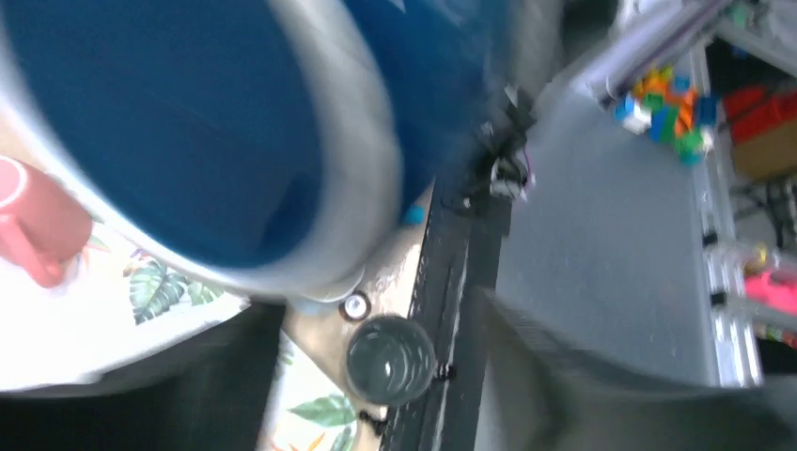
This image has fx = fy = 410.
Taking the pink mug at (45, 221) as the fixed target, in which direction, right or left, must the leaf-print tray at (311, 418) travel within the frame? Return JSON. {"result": "left"}
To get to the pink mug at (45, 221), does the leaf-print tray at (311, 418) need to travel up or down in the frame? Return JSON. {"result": "up"}
